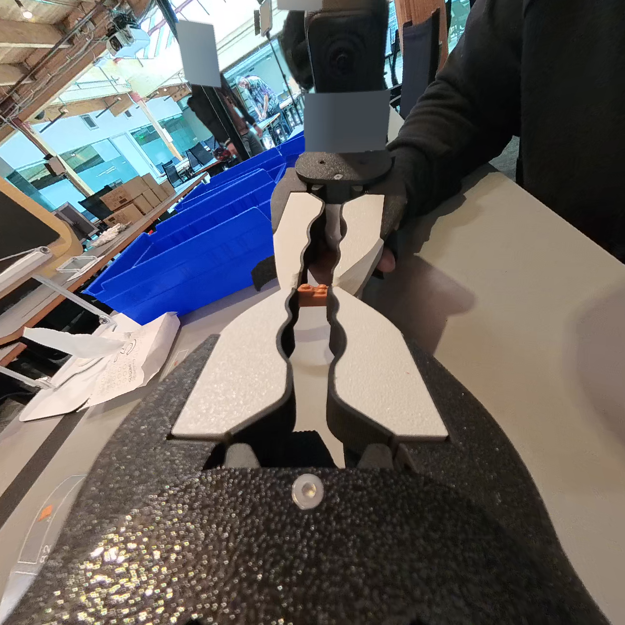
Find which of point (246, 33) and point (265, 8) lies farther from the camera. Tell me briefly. Point (246, 33).
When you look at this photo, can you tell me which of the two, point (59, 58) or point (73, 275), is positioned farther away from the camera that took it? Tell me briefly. Point (59, 58) is deeper.
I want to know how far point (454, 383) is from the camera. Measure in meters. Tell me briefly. Around 0.08m.
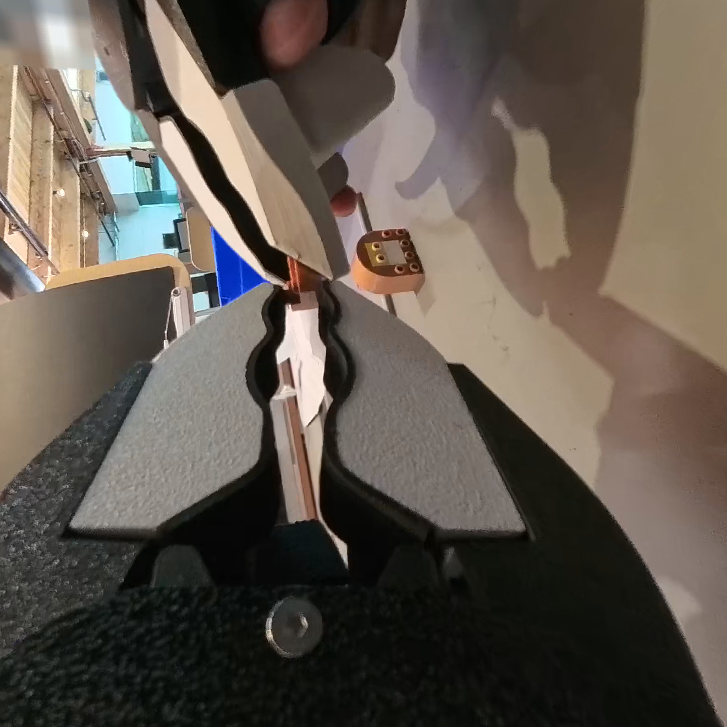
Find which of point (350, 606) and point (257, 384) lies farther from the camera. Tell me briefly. Point (257, 384).
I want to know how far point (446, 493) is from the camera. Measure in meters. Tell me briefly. Around 0.07m.
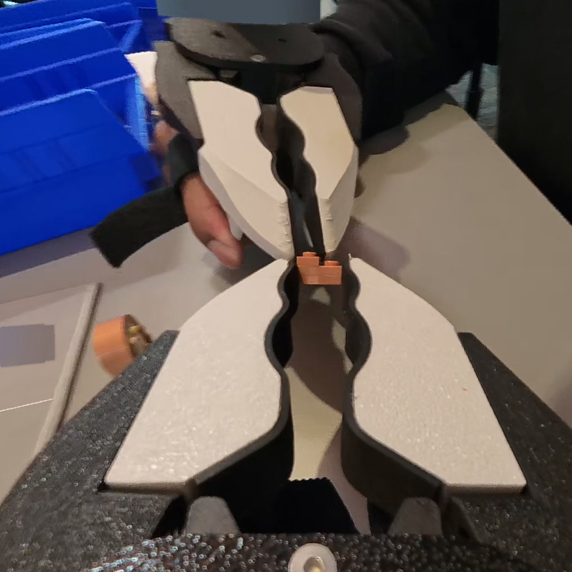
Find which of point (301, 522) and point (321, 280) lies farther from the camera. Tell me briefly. Point (301, 522).
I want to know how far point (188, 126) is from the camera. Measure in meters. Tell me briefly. Around 0.16m.
